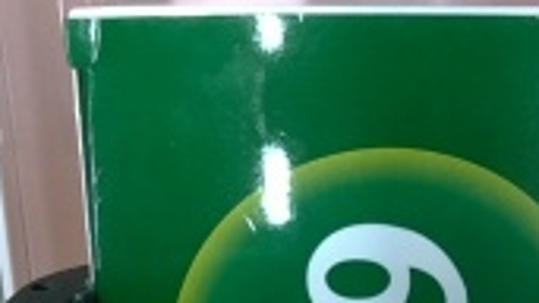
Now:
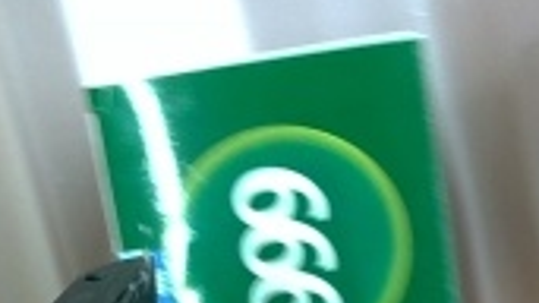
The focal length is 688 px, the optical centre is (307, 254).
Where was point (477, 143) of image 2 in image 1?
hidden
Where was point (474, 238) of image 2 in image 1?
hidden
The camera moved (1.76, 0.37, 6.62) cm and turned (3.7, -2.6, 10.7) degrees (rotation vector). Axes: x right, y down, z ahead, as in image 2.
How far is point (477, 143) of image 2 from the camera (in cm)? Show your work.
In image 1: hidden, so can't triangulate
Depth by eye ≈ 23.2 cm
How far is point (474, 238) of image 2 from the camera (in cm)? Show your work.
In image 1: hidden, so can't triangulate
Depth by eye ≈ 23.5 cm
